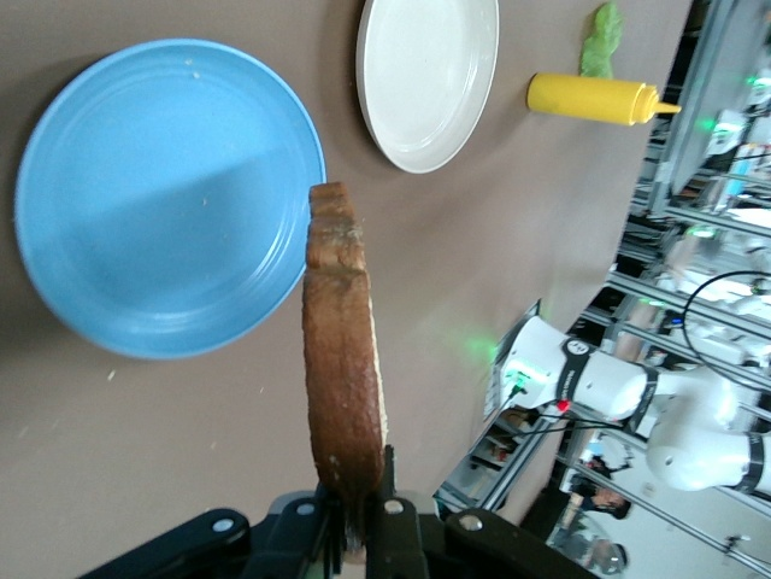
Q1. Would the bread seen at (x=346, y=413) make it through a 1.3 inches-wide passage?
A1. Yes

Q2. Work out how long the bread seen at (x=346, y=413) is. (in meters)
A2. 0.113 meters

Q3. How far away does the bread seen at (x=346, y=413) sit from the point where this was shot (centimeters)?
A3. 12.0 centimeters

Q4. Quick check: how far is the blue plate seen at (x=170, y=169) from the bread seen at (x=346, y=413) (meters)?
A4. 0.237 meters

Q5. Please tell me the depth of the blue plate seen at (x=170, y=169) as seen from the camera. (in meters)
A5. 0.289 meters

